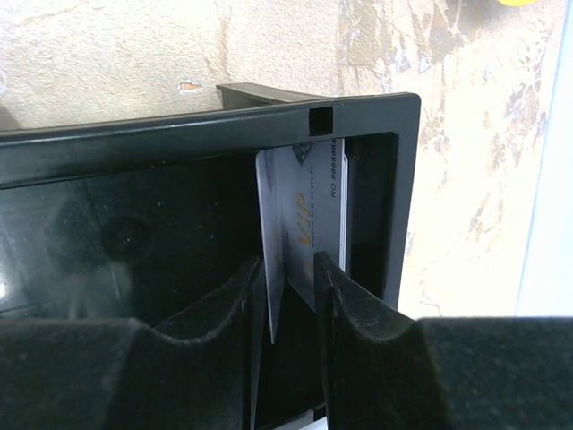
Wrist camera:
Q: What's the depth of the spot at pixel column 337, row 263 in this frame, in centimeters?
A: 13.5
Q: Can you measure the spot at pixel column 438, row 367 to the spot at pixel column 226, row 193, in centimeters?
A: 14.1
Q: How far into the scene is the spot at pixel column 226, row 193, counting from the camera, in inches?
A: 6.5
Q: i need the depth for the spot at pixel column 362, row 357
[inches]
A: 2.0
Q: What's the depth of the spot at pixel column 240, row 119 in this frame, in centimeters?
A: 8.1
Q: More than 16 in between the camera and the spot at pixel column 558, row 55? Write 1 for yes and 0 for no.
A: 0
